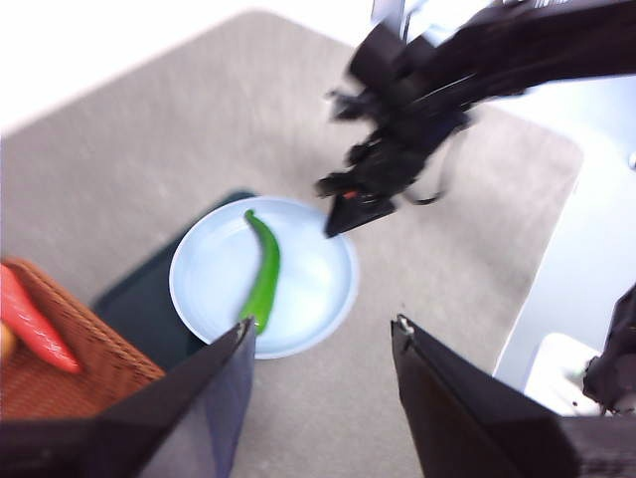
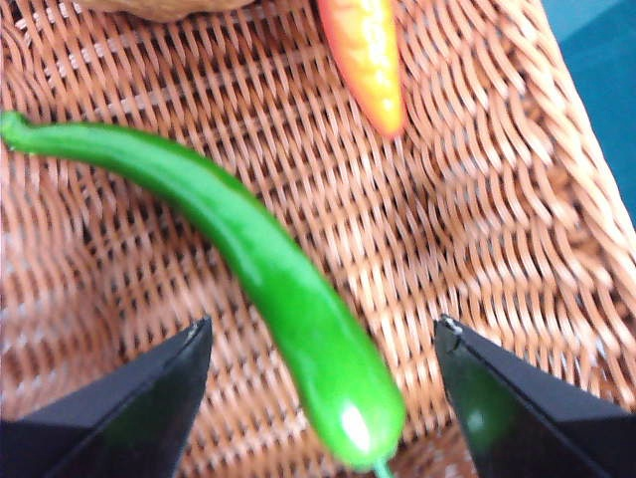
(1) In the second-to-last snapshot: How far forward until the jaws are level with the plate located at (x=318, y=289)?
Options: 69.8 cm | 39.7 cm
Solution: 39.7 cm
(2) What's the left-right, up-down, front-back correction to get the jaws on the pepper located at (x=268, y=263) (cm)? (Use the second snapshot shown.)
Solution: 1.8 cm to the left, 1.3 cm up and 2.0 cm forward
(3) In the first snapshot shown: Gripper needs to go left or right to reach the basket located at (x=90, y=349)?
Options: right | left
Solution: left
